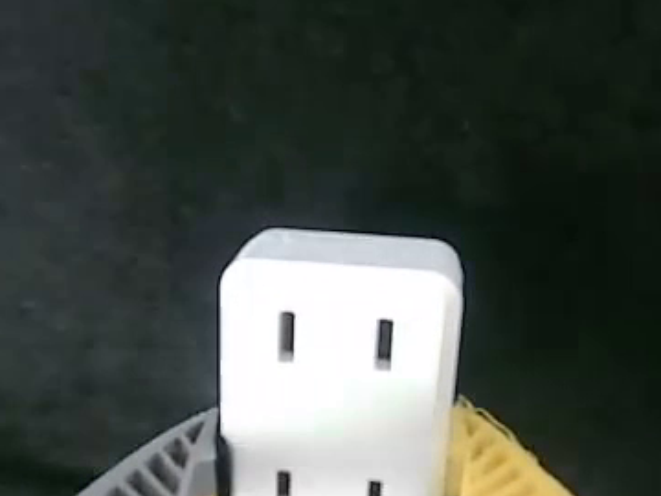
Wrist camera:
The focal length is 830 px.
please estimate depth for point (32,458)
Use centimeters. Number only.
14.9
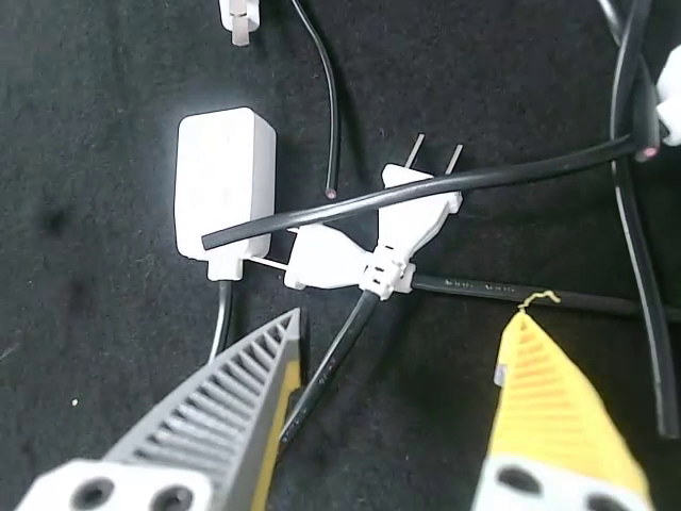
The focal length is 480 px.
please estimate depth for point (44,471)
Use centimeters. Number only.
18.4
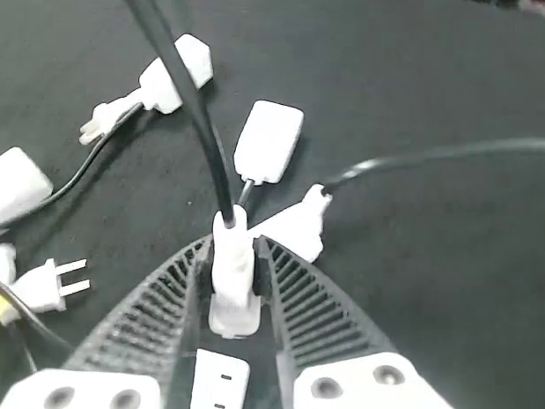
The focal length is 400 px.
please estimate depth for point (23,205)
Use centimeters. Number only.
23.0
